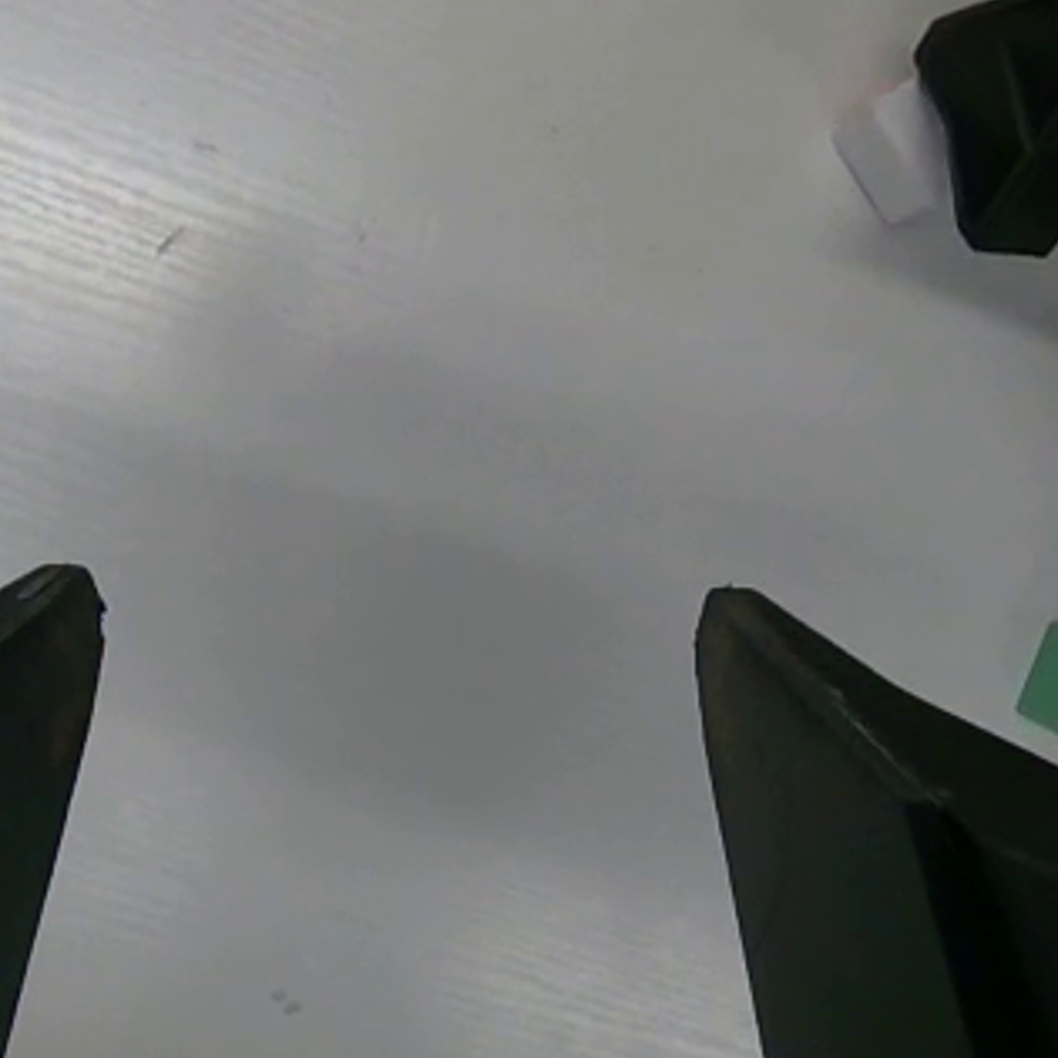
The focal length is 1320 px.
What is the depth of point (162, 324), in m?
0.342
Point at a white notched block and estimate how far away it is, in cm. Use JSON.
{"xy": [888, 142], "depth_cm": 35.3}
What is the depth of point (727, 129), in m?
0.359
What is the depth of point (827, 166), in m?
0.365
